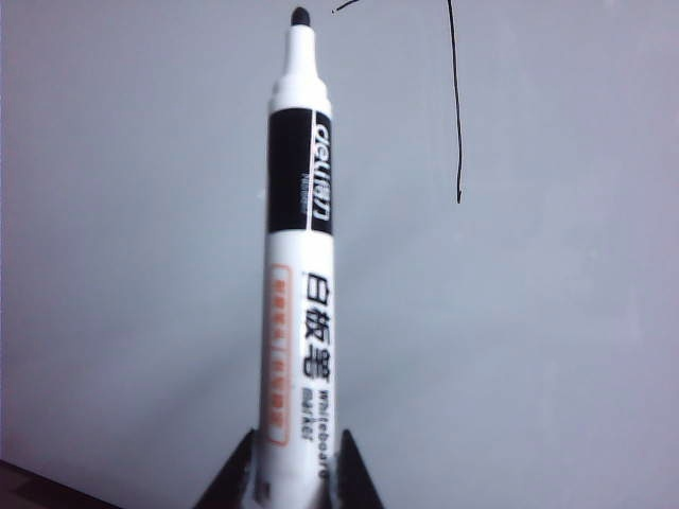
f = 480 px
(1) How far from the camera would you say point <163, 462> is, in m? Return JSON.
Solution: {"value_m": 0.61}
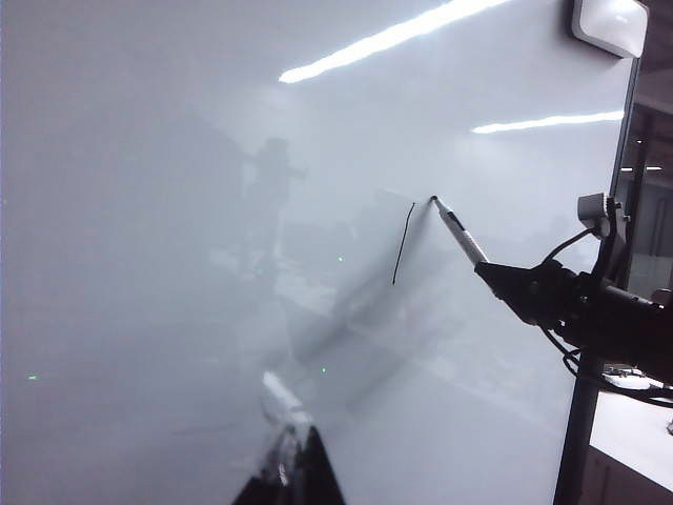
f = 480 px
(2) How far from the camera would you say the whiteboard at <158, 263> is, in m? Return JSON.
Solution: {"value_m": 0.41}
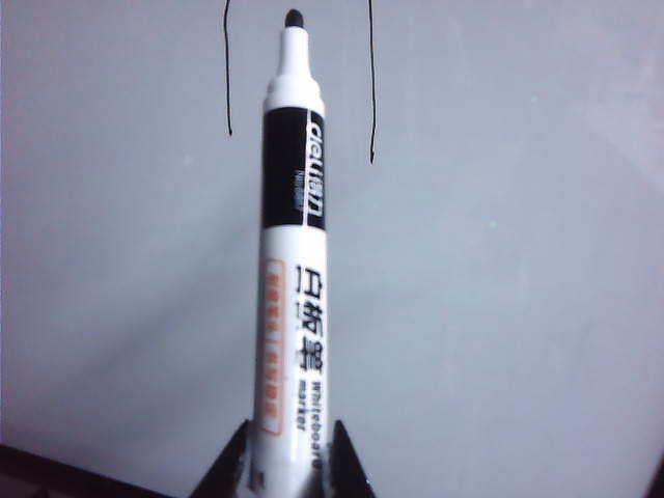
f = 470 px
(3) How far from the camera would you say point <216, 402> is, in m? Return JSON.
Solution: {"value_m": 0.52}
